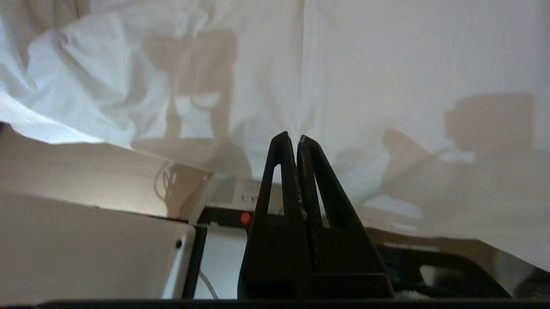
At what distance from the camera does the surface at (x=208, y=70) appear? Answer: ~36.7 centimeters.
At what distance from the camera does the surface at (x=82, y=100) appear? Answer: ~39.8 centimeters.
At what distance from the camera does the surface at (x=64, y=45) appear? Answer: ~40.7 centimeters.
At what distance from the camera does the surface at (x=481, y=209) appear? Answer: ~28.1 centimeters.
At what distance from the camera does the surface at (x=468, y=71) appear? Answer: ~23.3 centimeters.
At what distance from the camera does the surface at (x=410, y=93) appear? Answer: ~26.1 centimeters.
